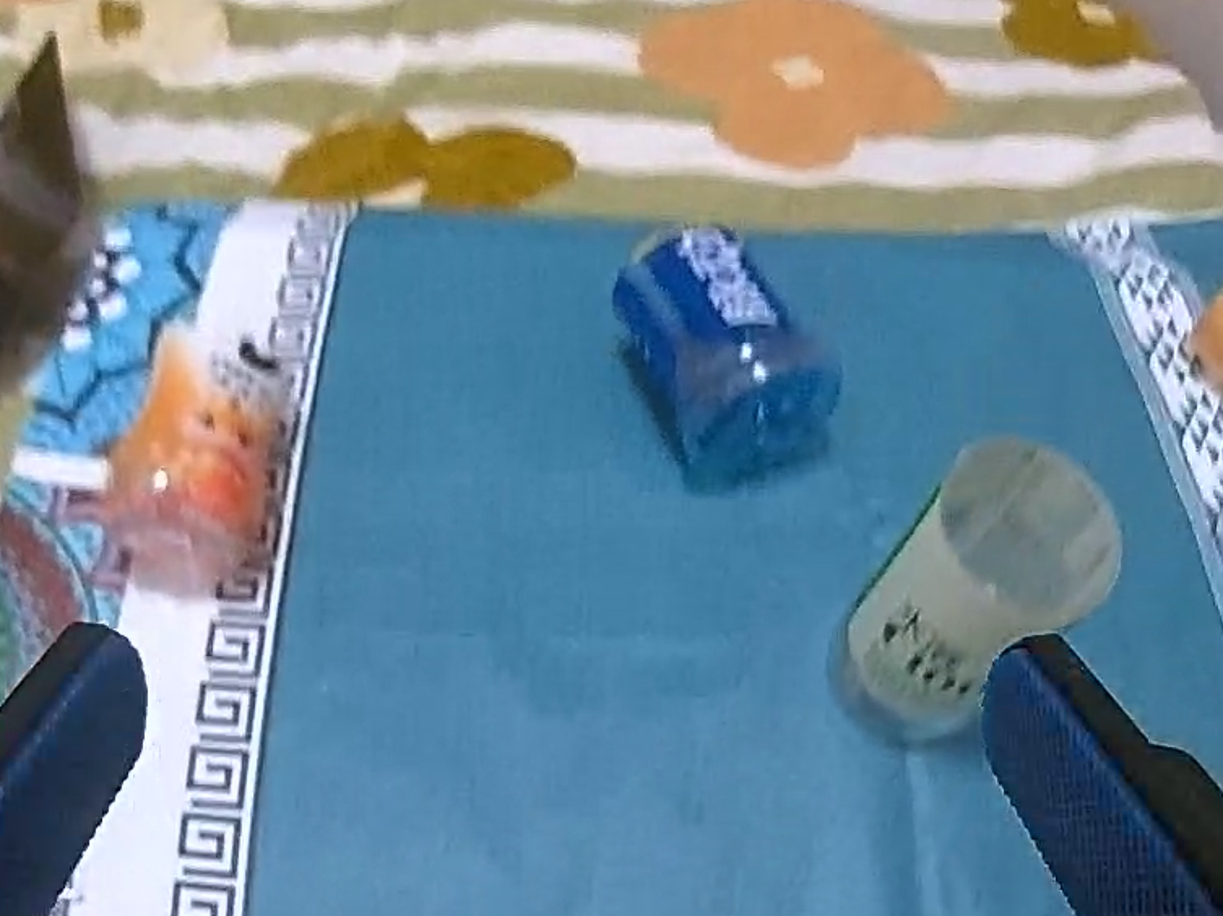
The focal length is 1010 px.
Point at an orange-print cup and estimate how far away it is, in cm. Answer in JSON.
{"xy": [197, 445], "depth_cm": 33.6}
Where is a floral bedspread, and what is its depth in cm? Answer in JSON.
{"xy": [416, 7], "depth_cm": 95.2}
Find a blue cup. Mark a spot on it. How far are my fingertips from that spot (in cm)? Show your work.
Where the fingertips would meet: pixel (568, 616), depth ≈ 13.1 cm
Blue cup: pixel (725, 356), depth ≈ 37.1 cm
Ahead = object depth − fingertip depth = 37.1 − 13.1 = 24.0 cm
Right of the fingertips ≈ 5.8 cm
Down from the fingertips ≈ -3.4 cm
Straight-line distance = √(ahead² + right² + down²) = √(24.0² + 5.8² + (-3.4)²) = 24.9 cm
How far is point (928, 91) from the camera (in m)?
0.905
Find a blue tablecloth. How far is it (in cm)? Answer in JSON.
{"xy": [514, 656], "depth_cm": 35.2}
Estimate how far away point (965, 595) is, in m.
0.270
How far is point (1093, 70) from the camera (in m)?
0.935
